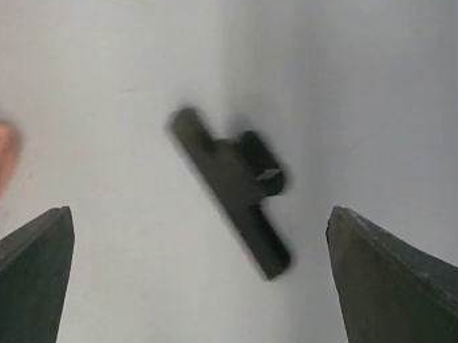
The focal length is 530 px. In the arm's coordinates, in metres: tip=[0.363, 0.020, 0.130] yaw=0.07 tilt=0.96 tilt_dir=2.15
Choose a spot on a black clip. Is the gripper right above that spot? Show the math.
Black clip: pixel (241, 169)
Going straight down, the gripper lands at: (345, 175)
Offset right in the picture ≈ -0.050 m
Offset up in the picture ≈ 0.001 m
Picture right, in the arm's axes = (cos(yaw), sin(yaw)) = (cos(0.07), sin(0.07)) = (0.998, 0.070)
Picture up, in the arm's axes = (-sin(yaw), cos(yaw)) = (-0.070, 0.998)
Move = offset right * picture right + offset up * picture up = -0.050 * (0.998, 0.070) + 0.001 * (-0.070, 0.998) = (-0.050, -0.003) m
New position = tip + move = (0.363, 0.020) + (-0.050, -0.003) = (0.313, 0.017) m
Length of the move = sqrt((-0.050)^2 + (-0.003)^2) = 0.050 m
Lined up (within 0.02 m)? 0.050 >= 0.02, so no
